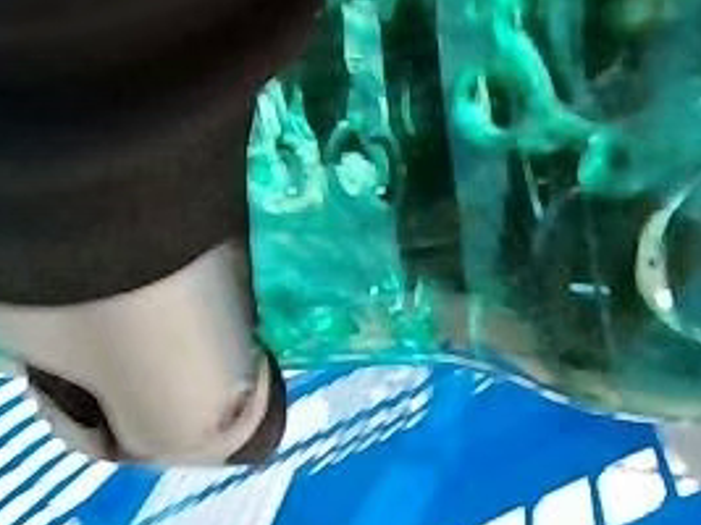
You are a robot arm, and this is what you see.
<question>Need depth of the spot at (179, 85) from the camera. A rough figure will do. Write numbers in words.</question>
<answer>Six centimetres.</answer>
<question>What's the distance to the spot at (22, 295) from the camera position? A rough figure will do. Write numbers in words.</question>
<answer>Eight centimetres.</answer>
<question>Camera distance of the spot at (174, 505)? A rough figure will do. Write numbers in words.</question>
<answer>Thirty-nine centimetres.</answer>
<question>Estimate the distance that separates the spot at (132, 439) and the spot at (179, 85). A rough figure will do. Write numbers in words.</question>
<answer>Five centimetres.</answer>
